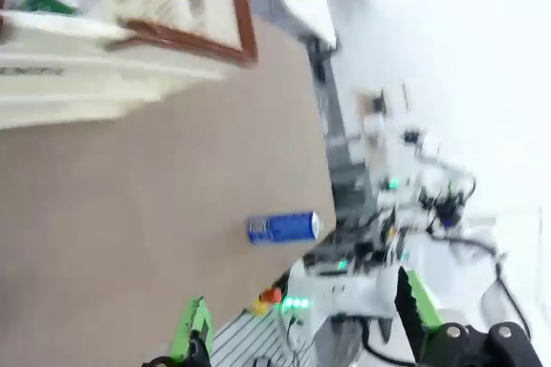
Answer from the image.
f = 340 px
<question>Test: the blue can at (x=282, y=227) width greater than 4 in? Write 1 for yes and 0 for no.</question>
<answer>0</answer>
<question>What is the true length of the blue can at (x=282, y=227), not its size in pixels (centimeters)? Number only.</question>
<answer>13.5</answer>
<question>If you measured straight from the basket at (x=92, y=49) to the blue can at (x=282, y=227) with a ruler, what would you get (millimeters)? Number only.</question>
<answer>470</answer>
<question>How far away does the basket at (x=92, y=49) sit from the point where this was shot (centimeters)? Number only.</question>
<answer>16.5</answer>
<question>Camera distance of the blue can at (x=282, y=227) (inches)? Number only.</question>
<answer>23.9</answer>
